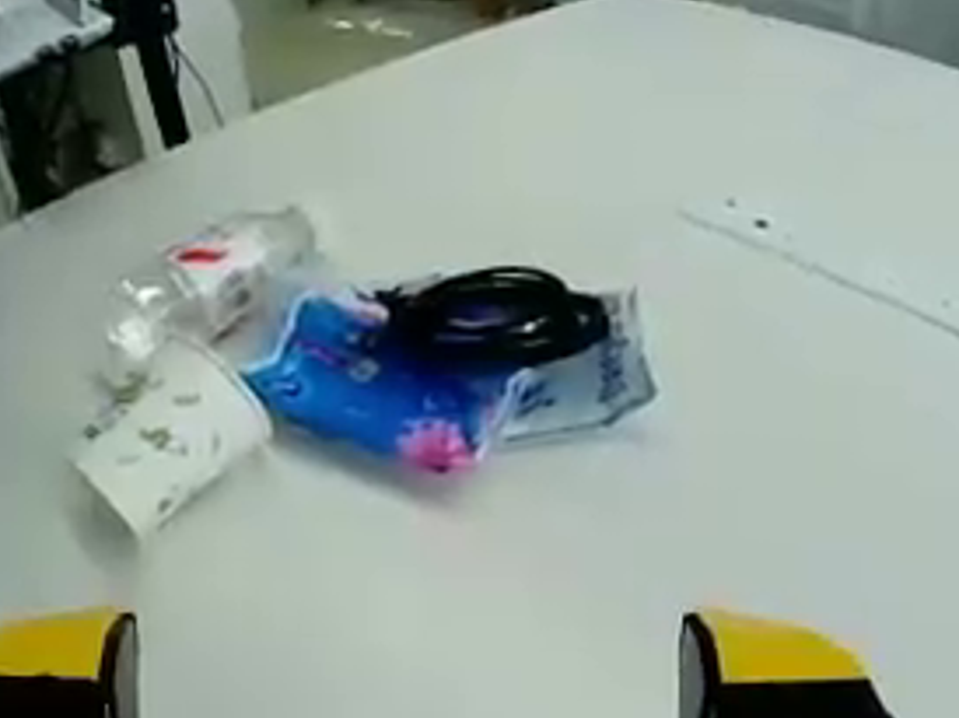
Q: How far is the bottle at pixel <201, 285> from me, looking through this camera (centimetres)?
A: 41.7 cm
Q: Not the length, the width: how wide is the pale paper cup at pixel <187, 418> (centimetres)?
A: 5.3 cm
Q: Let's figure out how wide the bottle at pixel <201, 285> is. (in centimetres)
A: 5.8 cm
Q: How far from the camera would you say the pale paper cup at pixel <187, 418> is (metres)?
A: 0.315 m
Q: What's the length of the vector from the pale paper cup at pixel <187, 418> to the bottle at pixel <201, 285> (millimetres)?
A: 119 mm
